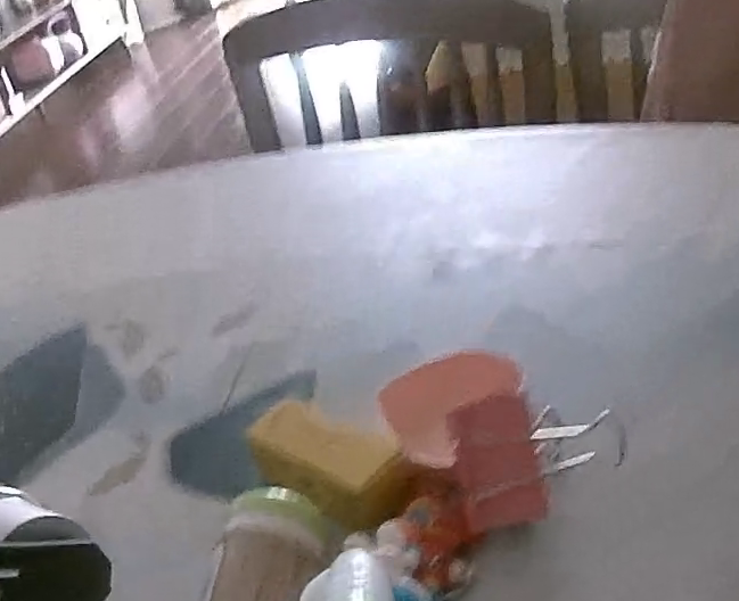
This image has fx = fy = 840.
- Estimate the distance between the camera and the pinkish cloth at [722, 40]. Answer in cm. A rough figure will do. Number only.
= 98
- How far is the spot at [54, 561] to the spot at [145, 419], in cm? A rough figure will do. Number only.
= 29
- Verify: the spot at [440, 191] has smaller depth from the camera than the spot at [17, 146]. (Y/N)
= Y
